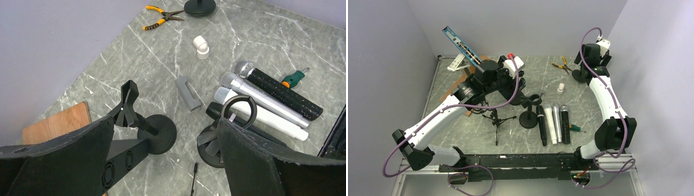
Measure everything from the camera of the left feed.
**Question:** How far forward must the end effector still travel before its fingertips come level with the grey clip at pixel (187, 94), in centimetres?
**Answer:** approx. 24.8 cm

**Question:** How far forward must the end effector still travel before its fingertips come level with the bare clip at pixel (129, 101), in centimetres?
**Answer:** approx. 10.1 cm

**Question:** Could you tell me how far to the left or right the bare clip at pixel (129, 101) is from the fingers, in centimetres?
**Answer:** left: 6.6 cm

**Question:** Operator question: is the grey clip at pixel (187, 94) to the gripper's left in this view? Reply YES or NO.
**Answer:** NO

